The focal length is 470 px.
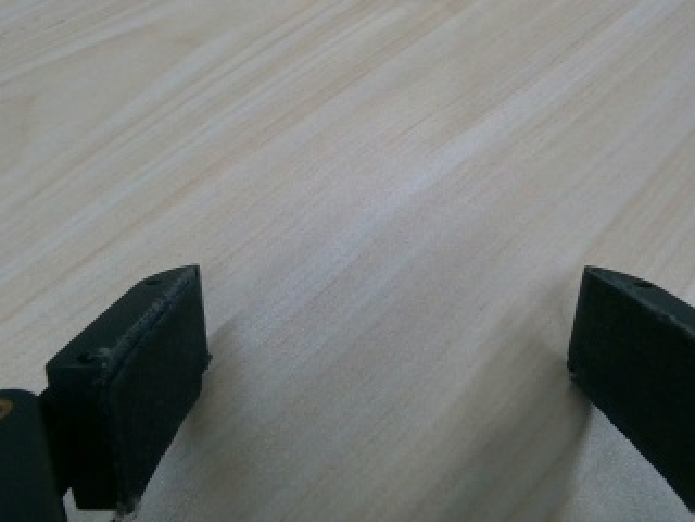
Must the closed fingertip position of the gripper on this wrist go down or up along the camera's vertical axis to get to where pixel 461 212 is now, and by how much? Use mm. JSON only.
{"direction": "up", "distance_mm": 20}

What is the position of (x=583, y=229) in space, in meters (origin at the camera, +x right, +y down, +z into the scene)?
(0.062, -0.008, 0.124)

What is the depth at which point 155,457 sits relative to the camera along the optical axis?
71mm

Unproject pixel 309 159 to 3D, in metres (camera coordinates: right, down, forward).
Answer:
(-0.011, -0.029, 0.134)

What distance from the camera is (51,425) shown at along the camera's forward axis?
0.061 metres

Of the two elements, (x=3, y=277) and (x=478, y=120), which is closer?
(x=3, y=277)

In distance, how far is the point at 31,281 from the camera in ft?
0.379

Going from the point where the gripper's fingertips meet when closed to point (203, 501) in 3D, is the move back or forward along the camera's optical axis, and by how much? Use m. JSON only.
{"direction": "back", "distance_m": 0.019}

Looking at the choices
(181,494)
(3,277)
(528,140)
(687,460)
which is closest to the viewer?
(687,460)

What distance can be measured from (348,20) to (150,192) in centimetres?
9.1

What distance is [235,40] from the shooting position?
15.7cm

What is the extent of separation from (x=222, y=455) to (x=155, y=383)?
1.35 inches

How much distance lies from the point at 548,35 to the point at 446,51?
0.037m

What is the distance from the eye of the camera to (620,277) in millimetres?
83

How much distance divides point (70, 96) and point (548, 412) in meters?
0.161

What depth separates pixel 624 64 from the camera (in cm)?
15.4

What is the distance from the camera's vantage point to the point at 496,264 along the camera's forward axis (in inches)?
4.68

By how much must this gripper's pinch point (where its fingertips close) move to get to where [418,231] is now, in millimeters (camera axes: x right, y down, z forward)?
(8, -14, 11)

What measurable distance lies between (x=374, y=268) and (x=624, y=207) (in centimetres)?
7.1

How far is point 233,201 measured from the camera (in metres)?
0.127

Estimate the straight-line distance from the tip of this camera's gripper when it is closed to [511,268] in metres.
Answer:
0.032

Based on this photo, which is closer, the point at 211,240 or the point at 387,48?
the point at 211,240

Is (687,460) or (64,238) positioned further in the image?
(64,238)

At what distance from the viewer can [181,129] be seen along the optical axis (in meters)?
0.139

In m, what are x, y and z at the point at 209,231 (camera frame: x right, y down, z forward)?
(-0.036, -0.008, 0.123)

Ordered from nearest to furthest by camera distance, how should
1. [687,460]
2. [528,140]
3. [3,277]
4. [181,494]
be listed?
[687,460]
[181,494]
[3,277]
[528,140]

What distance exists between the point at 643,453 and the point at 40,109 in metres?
0.175
